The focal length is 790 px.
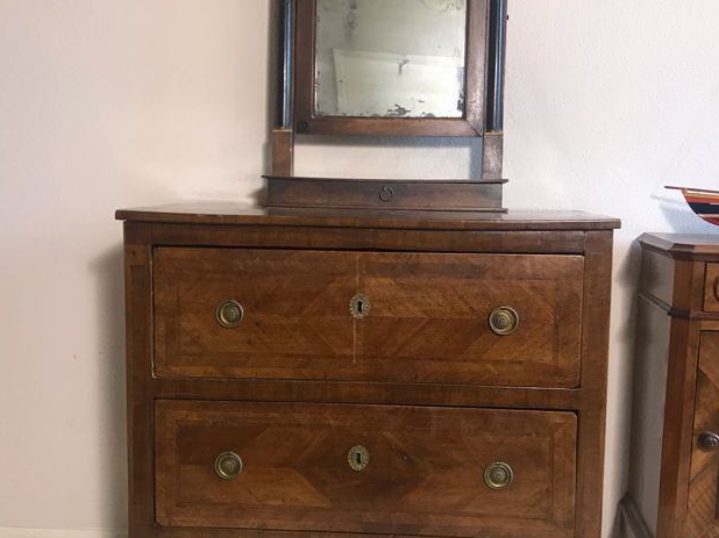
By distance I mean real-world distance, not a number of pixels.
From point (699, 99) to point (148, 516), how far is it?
1.63 meters

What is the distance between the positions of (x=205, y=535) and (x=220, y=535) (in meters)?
0.03

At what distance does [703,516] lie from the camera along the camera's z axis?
5.56 ft

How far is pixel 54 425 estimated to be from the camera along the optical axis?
2182 millimetres

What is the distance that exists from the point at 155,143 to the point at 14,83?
1.32 feet

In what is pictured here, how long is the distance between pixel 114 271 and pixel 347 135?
720 millimetres

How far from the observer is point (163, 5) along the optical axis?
2.03m

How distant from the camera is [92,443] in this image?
218 cm

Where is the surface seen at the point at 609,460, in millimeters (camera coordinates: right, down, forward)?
(661, 508, 2060)

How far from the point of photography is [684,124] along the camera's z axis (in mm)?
1957

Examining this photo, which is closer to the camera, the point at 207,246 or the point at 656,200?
the point at 207,246

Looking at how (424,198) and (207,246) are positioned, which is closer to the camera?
(207,246)

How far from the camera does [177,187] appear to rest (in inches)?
81.8

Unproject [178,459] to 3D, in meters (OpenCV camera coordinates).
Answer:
(-0.37, 0.40, 1.64)

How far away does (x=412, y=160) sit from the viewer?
2.03 m

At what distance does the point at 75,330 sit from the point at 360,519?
0.99m

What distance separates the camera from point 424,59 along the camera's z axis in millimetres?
1929

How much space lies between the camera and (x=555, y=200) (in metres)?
2.01

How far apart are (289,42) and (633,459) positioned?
1.38 m

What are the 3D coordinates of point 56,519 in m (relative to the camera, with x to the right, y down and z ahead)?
(-0.84, 0.70, 2.20)

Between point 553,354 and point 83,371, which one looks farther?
point 83,371
